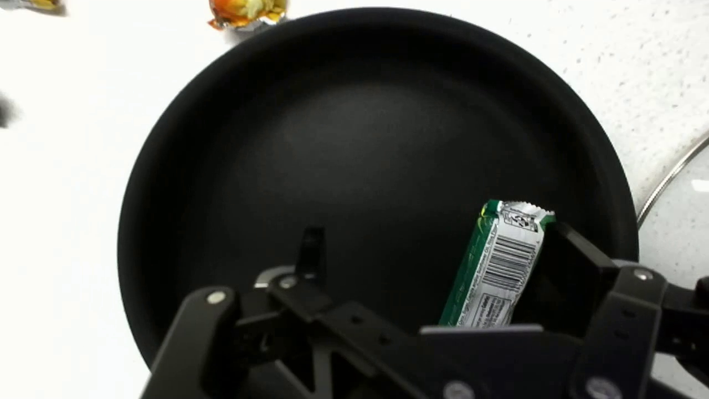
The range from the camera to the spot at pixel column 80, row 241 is 28.2 cm.
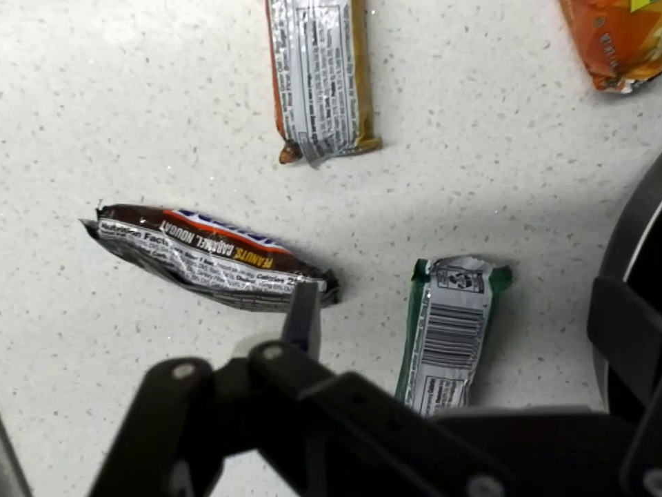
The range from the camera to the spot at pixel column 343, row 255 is 26.2 cm.
